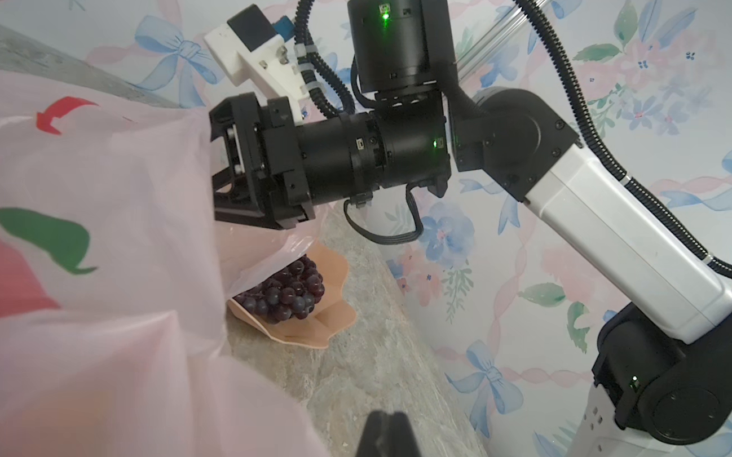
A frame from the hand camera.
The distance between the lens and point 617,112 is 28.2 in.
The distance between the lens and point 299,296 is 18.0 in.
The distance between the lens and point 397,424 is 3.4 in.
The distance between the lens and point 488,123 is 9.6 in.
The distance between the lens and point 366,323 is 26.4 in.
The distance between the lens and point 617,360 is 13.1 in.
